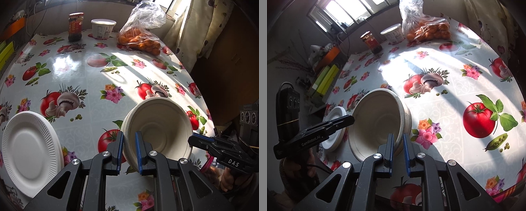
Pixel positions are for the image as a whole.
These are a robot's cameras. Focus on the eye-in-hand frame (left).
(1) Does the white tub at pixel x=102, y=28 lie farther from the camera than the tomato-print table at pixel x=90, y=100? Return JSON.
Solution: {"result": true}
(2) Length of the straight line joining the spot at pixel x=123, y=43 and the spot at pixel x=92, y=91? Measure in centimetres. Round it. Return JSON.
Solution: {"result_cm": 28}
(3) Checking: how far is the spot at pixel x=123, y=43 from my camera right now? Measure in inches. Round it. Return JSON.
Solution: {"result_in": 14}
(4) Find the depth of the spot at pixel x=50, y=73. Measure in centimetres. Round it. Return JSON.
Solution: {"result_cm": 21}
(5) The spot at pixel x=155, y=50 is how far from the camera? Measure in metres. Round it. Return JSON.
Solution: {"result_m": 0.38}
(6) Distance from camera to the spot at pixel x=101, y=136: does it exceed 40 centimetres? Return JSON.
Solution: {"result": false}
